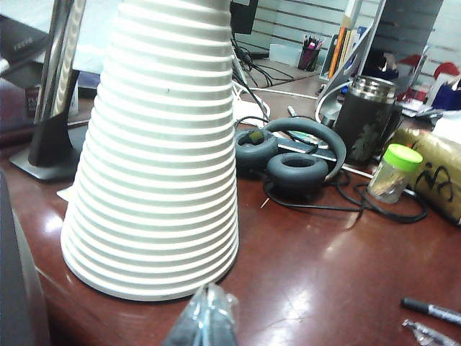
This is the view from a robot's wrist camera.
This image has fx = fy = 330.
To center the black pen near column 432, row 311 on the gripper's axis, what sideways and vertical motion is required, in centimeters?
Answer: right: 19.2, down: 18.2
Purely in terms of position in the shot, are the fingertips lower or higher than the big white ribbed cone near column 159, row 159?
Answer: lower
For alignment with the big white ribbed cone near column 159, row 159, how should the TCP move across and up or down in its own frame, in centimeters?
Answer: left: 4.8, down: 2.6
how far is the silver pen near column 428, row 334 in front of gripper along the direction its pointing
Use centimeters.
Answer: 12.2
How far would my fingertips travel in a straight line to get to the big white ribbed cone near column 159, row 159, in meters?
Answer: 0.156
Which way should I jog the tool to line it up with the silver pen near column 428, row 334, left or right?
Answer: right
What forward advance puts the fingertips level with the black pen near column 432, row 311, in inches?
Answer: 5.7
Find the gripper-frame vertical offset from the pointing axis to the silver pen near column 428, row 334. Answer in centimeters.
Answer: down: 18.5
